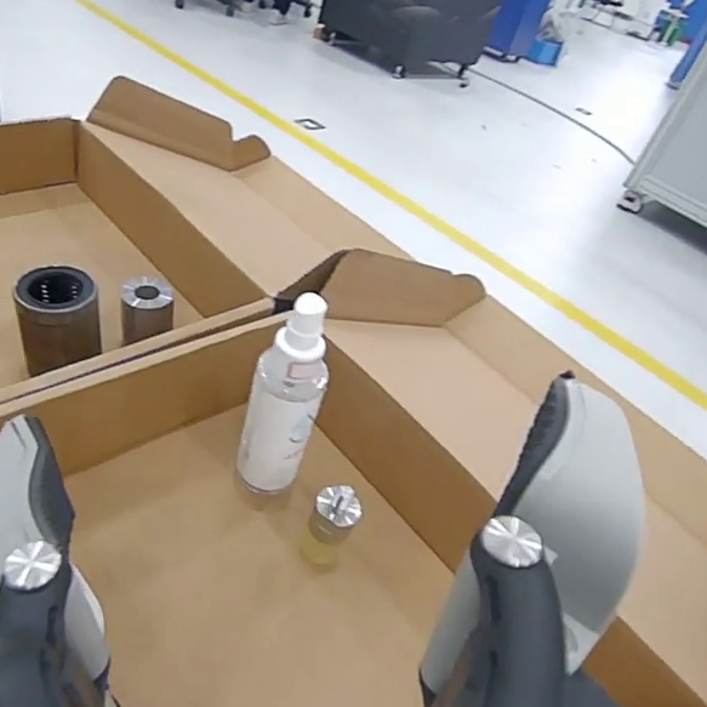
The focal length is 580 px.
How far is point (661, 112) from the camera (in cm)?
474.0
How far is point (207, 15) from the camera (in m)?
3.652
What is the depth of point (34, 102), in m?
2.158
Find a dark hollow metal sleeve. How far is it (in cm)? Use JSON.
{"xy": [55, 300], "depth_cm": 39.5}
